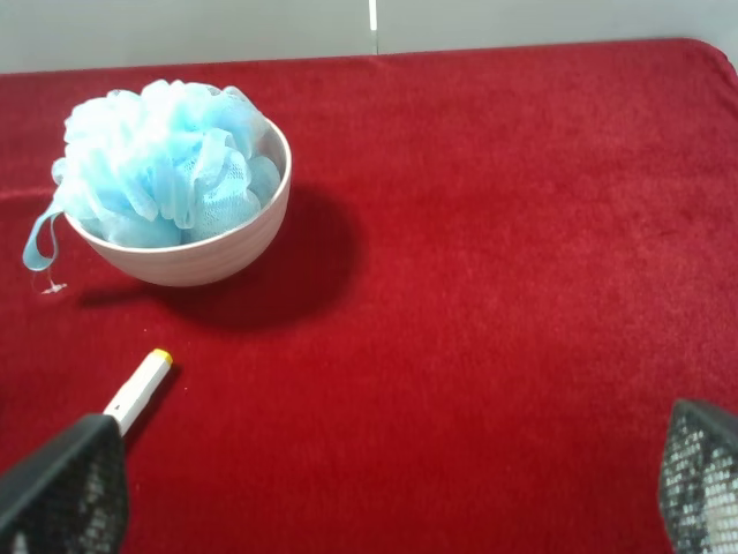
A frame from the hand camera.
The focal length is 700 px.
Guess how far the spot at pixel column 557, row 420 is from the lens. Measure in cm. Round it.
Roughly 42cm.

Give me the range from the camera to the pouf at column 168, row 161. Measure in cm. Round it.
Estimated at 41cm.

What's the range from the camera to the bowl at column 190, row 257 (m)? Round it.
The camera is 0.43m from the bowl at column 190, row 257.

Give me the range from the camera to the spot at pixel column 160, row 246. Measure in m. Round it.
That's 0.43m.

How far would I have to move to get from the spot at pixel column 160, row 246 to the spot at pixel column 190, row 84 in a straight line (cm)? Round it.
About 10cm, straight-line.

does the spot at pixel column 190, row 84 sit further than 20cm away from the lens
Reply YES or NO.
YES

